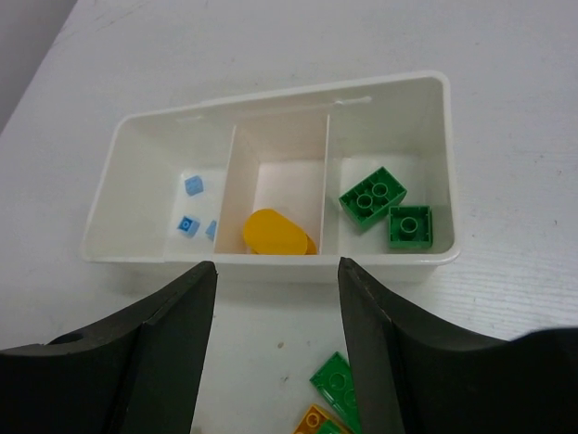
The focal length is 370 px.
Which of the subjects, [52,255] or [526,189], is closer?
[526,189]

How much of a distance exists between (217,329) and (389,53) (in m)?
0.335

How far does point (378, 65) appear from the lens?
39.3cm

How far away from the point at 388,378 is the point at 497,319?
24.2 centimetres

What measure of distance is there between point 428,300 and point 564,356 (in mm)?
277

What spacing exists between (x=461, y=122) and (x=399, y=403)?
0.329 metres

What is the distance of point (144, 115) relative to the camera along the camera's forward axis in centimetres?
33.6

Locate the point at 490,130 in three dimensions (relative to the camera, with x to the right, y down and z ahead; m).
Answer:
(0.181, -0.078, 0.327)

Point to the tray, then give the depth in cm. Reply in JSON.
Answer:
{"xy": [279, 96], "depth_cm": 29.4}

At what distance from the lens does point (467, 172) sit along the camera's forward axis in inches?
12.57

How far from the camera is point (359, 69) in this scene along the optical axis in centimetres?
39.9

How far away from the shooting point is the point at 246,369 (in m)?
0.312

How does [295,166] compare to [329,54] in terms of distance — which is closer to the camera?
[295,166]

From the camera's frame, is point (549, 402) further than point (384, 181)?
No

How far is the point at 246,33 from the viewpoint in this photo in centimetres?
47.7

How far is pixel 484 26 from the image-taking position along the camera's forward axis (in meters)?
0.372

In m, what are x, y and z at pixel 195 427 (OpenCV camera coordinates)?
(-0.079, 0.179, 0.306)

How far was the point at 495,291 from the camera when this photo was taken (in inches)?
10.91
